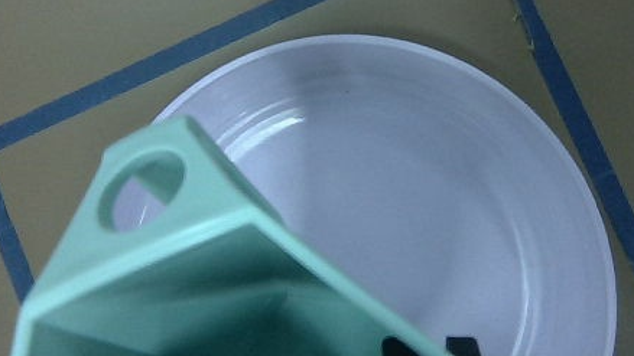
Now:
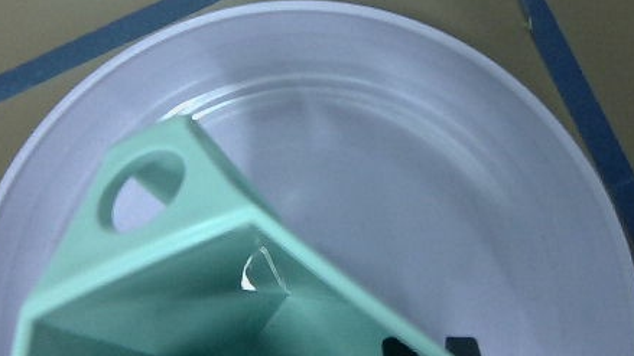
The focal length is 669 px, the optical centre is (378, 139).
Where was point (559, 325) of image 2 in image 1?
[552, 287]
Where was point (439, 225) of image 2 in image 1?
[459, 210]
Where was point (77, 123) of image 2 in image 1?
hidden
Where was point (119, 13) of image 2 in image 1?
[190, 34]
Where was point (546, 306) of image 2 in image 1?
[542, 273]
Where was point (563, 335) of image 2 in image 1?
[555, 294]
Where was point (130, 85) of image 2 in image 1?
[211, 102]
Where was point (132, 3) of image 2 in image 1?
[200, 25]
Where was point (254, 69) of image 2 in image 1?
[310, 87]
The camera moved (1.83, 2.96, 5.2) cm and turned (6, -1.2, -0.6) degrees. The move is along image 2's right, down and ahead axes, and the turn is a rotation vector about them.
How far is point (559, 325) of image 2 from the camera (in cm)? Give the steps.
Match in image 1: (552, 287)
Lens distortion: small
Without the rotation = (552, 287) rotated by (-6, 1.2, 0.6) degrees = (570, 366)
Shift in y = 366 - 325 = 41 px
Pixels from centre = 366 - 139 = 227 px
Depth = (focal length · move down - pixels from centre · move ahead) / shift = (669 · 2.96 - 227 · 5.2) / 41 = (1980.24 - 1180.4) / 41 = 799.84 / 41 = 19.5 cm
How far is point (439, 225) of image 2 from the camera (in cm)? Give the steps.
Match in image 1: (459, 210)
Lens distortion: small
Without the rotation = (459, 210) rotated by (-6, 1.2, 0.6) degrees = (474, 283)
Shift in y = 283 - 225 = 58 px
Pixels from centre = 283 - 139 = 144 px
Depth = (focal length · move down - pixels from centre · move ahead) / shift = (669 · 2.96 - 144 · 5.2) / 58 = (1980.24 - 748.8) / 58 = 1231.44 / 58 = 21.2 cm
